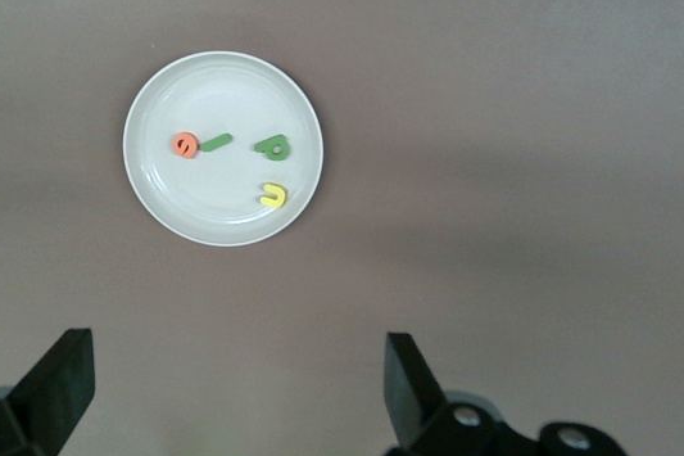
For the plate @ x=220, y=198, the width is 20 centimeters.
In this image, the depth of the plate @ x=220, y=198 is roughly 53 centimeters.
